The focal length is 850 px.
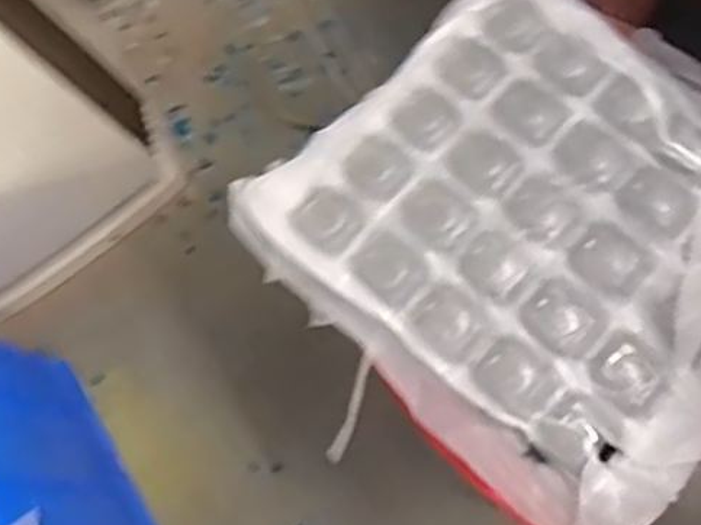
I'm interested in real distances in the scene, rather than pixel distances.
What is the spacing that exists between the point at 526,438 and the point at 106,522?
55.7cm

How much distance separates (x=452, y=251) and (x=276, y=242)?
118mm

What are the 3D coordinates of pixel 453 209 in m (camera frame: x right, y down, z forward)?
(0.068, -0.035, 0.559)

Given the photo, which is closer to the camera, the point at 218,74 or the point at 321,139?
the point at 321,139

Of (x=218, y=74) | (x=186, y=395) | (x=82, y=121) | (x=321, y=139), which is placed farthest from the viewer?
(x=218, y=74)

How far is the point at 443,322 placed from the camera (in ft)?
1.817

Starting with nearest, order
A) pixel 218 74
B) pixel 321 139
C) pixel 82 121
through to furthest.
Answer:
pixel 321 139
pixel 82 121
pixel 218 74

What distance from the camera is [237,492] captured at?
100.0cm

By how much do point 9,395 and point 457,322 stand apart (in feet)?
1.750

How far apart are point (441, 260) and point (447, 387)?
8.1 centimetres

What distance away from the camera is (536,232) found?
557mm

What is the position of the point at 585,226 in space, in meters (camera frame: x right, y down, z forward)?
(0.155, -0.023, 0.547)

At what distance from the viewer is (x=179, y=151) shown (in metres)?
1.095

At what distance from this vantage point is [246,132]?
1119 millimetres

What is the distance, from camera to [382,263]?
0.567m

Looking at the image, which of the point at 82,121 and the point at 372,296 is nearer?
the point at 372,296

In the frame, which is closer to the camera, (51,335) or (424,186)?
(424,186)

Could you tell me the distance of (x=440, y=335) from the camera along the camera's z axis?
1.808 feet

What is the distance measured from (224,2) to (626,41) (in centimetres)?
71.2

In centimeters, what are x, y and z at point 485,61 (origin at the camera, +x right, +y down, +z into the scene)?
(9.5, -14.2, 58.7)

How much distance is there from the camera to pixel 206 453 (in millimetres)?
1016

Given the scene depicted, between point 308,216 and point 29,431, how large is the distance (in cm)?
45.5

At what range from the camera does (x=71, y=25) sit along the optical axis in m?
1.080
